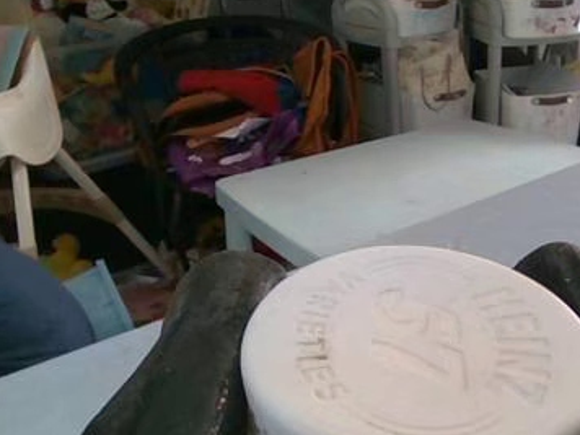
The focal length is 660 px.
camera to pixel (197, 166) distance pls
Answer: 1.495 m
i need the depth for the white cap seen at (421, 408)
Answer: 0.058 m
Who's farther from the camera here, pixel (51, 328) or pixel (559, 352)?
Answer: Pixel (51, 328)
Measured from the camera, is pixel (193, 336) farther than pixel (106, 373)?
Answer: No
